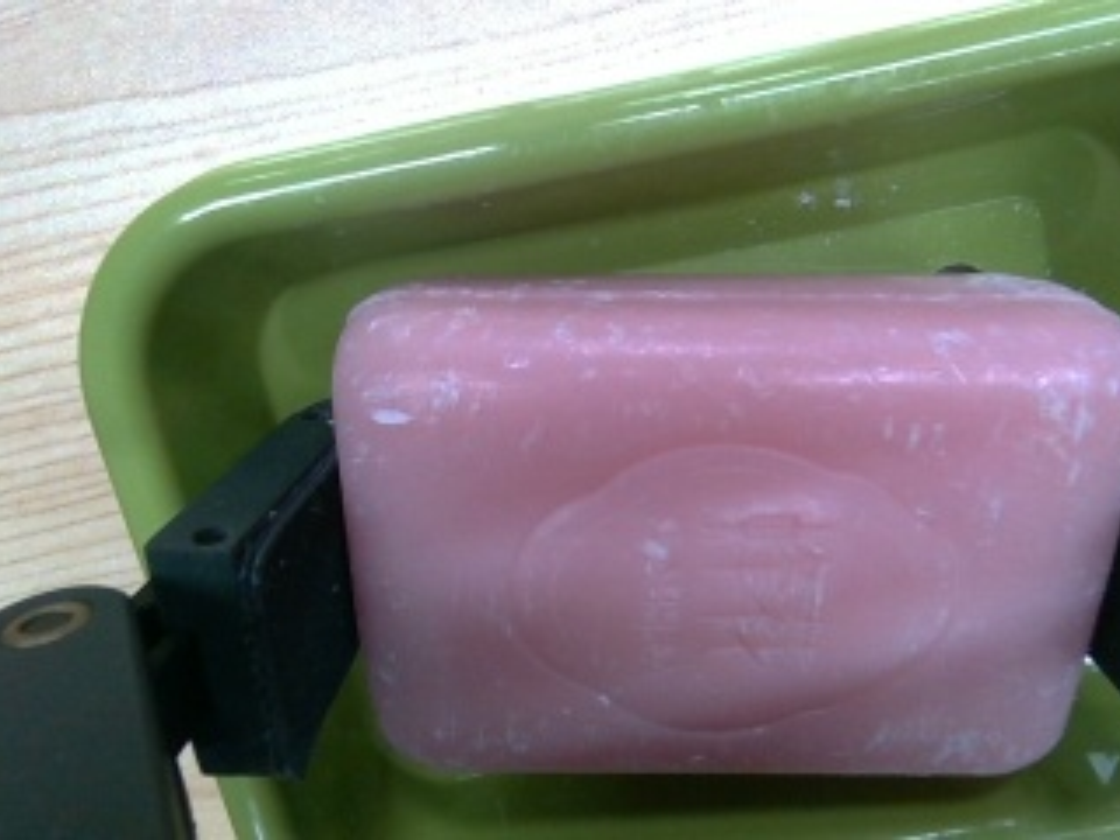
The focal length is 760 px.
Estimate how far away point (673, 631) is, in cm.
7.4
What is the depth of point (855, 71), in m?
0.069
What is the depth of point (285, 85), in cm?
10.5
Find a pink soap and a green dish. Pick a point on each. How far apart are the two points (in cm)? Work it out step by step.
Pink soap: at (736, 498), depth: about 6.9 cm
Green dish: at (1107, 145), depth: about 8.8 cm
Offset across the image: about 6.1 cm
Depth offset = 8.8 - 6.9 = 1.9 cm
Distance = sqrt(offset across the image^2 + depth offset^2) = sqrt(6.1^2 + 1.9^2) = 6.4 cm
